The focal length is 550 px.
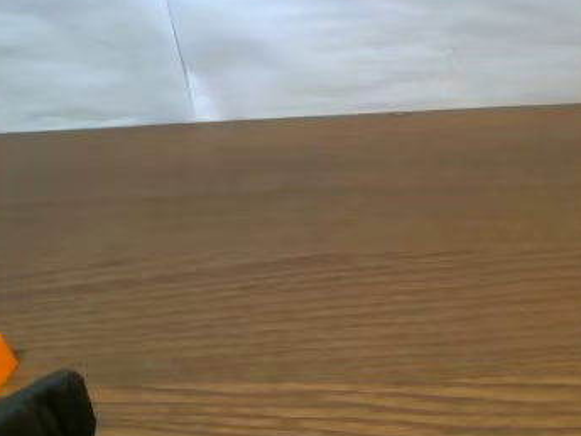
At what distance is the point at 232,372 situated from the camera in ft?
1.100

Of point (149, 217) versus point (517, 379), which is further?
point (149, 217)

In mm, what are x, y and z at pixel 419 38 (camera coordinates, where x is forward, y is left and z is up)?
(578, -137, 190)

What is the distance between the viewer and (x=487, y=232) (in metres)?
0.413

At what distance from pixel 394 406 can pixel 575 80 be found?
1.488ft

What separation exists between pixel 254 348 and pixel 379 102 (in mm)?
369

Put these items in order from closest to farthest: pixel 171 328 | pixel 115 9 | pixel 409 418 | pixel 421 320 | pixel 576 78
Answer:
pixel 409 418 < pixel 421 320 < pixel 171 328 < pixel 576 78 < pixel 115 9

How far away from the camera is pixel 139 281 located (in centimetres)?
42.6

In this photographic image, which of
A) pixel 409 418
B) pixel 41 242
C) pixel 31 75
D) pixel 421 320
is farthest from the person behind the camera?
pixel 31 75

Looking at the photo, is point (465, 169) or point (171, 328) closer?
point (171, 328)

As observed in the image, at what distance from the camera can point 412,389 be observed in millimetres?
303

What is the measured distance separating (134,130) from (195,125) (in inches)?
2.77

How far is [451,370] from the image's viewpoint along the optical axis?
0.308 m

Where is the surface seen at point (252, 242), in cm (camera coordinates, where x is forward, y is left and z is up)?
(44.7, 2.9, -2.0)

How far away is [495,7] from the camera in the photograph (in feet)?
1.800

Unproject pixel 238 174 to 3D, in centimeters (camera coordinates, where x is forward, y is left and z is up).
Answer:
(54.6, 4.8, 4.1)

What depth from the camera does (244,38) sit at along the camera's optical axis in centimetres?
60.9

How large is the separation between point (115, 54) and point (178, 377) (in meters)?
0.429

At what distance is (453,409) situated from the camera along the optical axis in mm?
287

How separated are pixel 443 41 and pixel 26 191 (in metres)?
0.448

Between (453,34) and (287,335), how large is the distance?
0.385 meters

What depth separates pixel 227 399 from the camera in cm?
31.8

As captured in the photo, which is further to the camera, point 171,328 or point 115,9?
point 115,9
